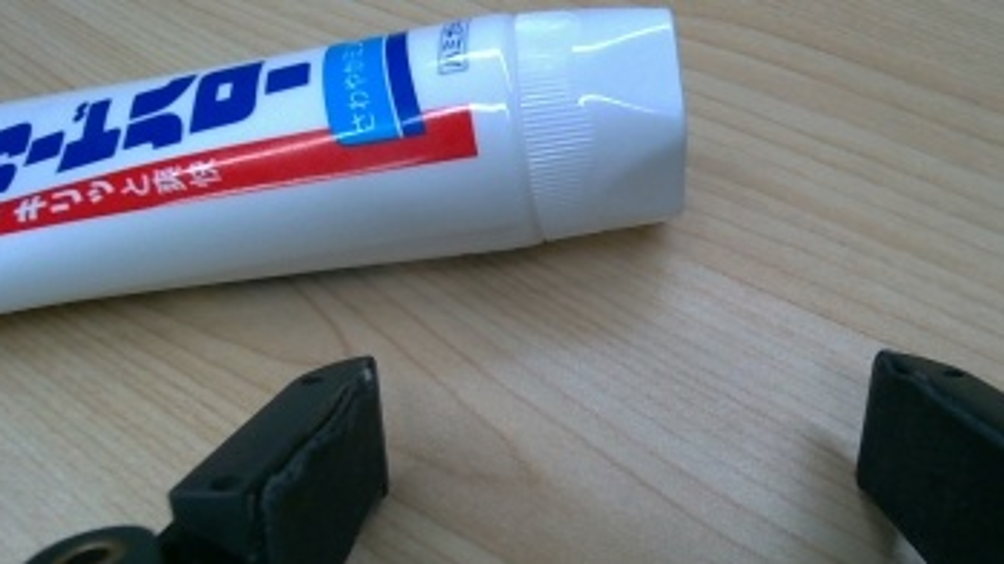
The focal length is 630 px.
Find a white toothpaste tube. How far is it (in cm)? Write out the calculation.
Position in the image: (476, 136)
Edges: (303, 52), (331, 266)
Size in pixels = √((331 - 303)² + (266 - 52)²) = 216 px
Actual size ≈ 3.5 cm
Depth = focal length · actual size / size in pixels = 630 · 3.5 / 216 = 10.2 cm
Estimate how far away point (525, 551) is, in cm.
10.3
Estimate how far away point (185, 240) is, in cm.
10.2
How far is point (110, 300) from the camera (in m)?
0.123
